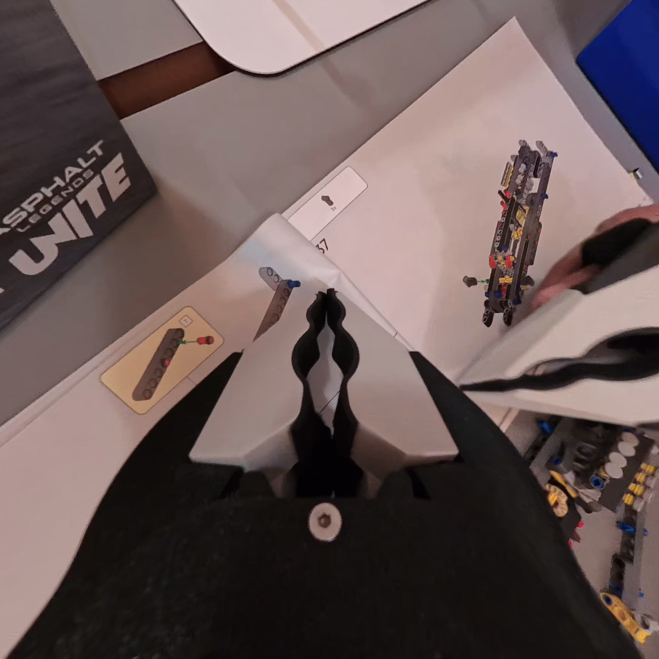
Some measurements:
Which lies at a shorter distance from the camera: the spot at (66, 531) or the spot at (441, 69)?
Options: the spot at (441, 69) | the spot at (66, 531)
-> the spot at (66, 531)
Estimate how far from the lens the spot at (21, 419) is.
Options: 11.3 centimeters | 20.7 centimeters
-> 11.3 centimeters
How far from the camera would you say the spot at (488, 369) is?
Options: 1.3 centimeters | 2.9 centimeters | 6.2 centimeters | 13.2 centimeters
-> 13.2 centimeters
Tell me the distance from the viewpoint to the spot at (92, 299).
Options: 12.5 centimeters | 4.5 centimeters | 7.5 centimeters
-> 12.5 centimeters
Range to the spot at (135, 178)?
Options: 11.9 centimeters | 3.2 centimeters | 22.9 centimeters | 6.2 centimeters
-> 11.9 centimeters
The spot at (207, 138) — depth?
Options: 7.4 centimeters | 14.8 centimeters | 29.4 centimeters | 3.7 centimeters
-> 14.8 centimeters
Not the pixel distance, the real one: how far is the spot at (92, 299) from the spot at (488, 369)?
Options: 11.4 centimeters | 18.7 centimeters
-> 18.7 centimeters
